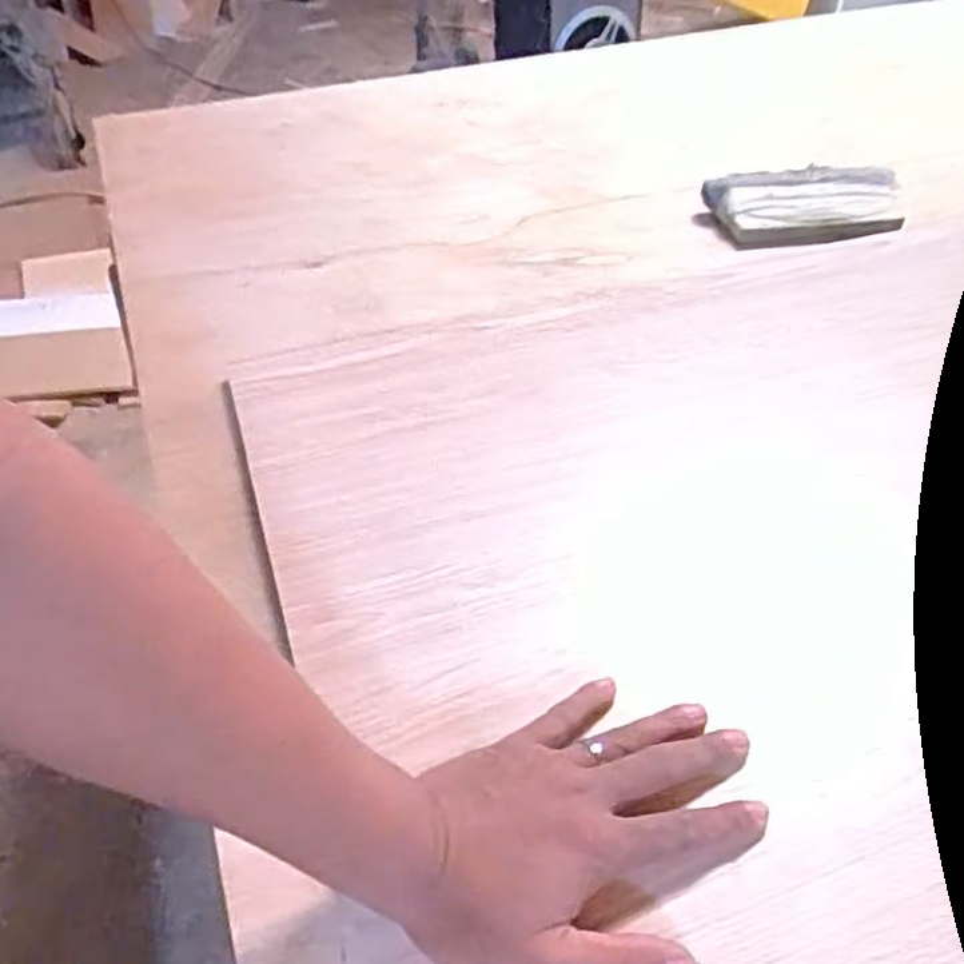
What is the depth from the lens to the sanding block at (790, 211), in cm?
89.0
